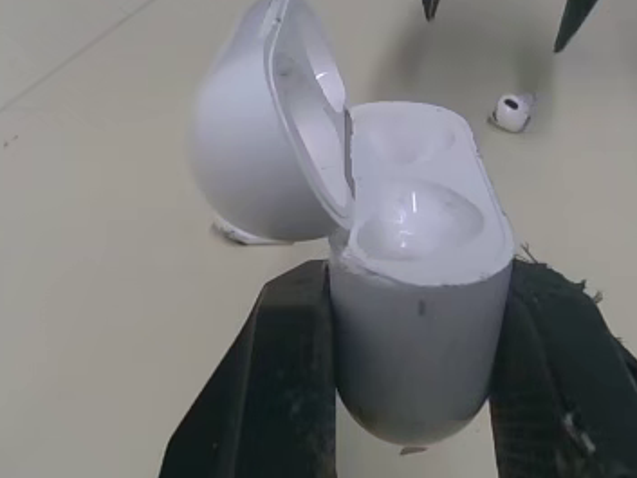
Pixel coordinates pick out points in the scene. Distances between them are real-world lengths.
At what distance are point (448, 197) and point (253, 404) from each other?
0.114 ft

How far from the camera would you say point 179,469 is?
64mm

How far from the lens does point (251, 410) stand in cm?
6.6

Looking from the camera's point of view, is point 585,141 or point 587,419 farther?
point 585,141

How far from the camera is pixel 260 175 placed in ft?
0.251

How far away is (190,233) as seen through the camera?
0.259 metres

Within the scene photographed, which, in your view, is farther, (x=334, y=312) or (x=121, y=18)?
(x=121, y=18)

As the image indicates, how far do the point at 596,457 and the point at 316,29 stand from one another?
67mm

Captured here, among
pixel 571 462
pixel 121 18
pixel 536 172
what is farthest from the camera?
pixel 121 18

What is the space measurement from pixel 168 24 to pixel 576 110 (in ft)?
0.755

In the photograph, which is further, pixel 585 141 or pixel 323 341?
pixel 585 141

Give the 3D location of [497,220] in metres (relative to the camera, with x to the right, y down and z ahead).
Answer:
(0.021, -0.002, 0.081)

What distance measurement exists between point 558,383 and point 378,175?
3.5 centimetres

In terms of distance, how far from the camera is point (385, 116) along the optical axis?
10.5 centimetres

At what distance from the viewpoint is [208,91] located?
0.077 metres

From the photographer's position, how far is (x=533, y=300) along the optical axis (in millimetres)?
77

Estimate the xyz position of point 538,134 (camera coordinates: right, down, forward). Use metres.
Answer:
(0.094, -0.045, 0.299)

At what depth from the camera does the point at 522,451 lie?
7.3 centimetres

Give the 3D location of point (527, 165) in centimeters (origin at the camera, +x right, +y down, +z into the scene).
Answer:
(8.4, -3.0, 28.2)

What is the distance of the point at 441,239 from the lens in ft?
0.258

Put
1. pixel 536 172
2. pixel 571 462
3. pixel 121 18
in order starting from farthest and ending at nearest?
pixel 121 18 → pixel 536 172 → pixel 571 462

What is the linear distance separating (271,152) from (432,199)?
2.1cm
